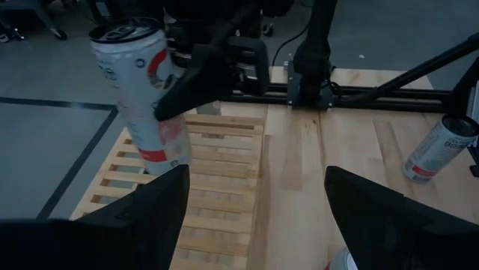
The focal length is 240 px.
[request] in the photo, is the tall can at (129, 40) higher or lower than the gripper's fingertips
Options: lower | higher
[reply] higher
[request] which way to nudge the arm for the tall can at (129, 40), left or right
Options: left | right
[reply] left
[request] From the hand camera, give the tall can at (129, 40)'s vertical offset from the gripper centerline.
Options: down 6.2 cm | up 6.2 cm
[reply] up 6.2 cm
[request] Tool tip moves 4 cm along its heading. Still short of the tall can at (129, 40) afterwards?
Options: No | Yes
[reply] Yes
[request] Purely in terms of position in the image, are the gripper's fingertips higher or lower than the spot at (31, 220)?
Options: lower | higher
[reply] higher
